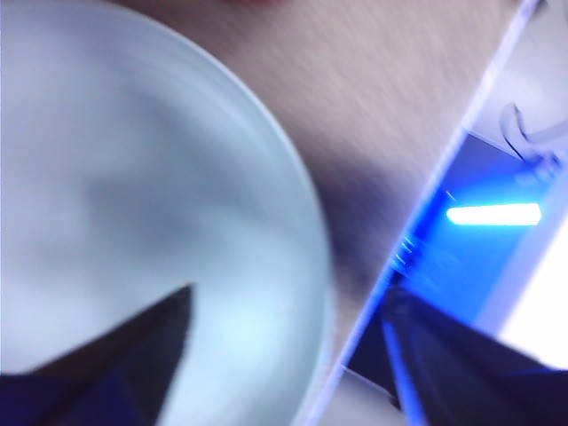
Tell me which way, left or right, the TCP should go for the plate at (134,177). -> From what I can see, left.
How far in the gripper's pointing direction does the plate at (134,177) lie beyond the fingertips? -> Still 5.4cm.
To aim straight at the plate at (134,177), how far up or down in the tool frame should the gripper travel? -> Estimate: 2.5cm up.
